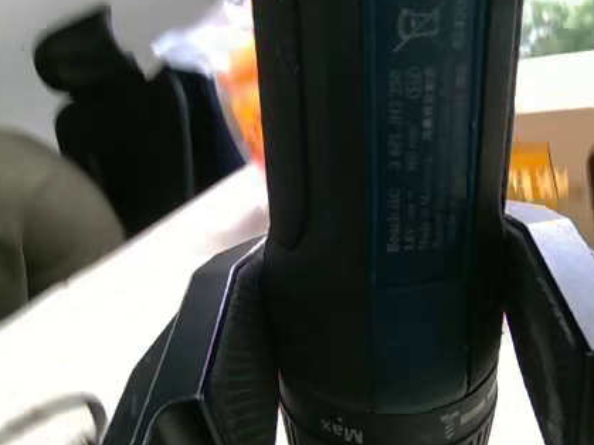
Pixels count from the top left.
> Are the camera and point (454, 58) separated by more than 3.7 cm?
yes
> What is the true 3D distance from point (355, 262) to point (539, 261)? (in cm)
2.3 cm
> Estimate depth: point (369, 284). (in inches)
2.8 in
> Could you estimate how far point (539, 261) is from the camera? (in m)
0.067 m
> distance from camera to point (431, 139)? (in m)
0.065 m
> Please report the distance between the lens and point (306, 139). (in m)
0.068 m
